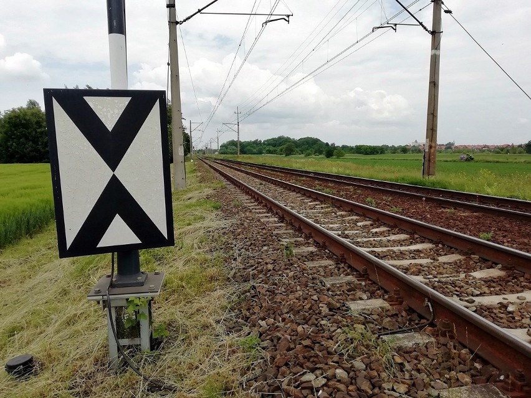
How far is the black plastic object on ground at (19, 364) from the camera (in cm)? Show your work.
Opposite edges: (4, 365), (34, 365)
Physical size ~ 19.8 cm
Size in pixels = 34 - 4 = 30 px
Focal length ~ 360 px
Depth = focal length * physical size / size in pixels = 360 * 19.8 / 30 = 237.6 cm
